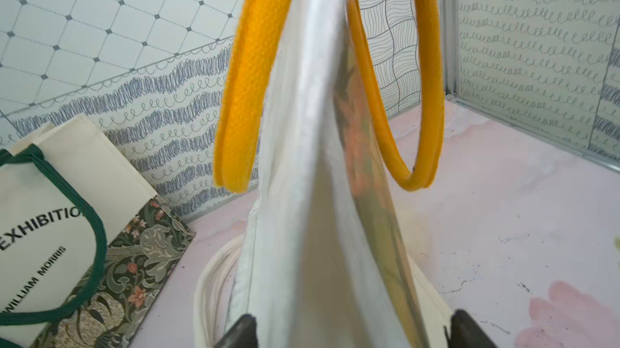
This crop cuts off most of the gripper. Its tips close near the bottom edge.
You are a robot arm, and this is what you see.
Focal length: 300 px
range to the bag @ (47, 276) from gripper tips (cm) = 44.1
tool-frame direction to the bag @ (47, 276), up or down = down
